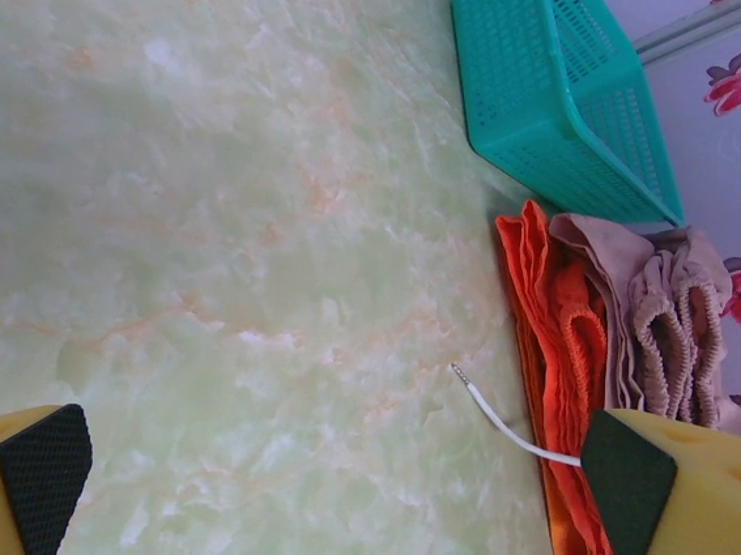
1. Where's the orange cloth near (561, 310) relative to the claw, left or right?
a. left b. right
b
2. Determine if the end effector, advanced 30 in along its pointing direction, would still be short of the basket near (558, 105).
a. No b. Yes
a
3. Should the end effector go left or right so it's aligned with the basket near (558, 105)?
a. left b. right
b
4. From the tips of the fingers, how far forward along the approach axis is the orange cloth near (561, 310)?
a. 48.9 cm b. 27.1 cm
b
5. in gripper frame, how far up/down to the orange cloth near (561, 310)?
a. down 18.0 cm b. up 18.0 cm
a
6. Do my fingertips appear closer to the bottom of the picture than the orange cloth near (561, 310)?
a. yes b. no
a
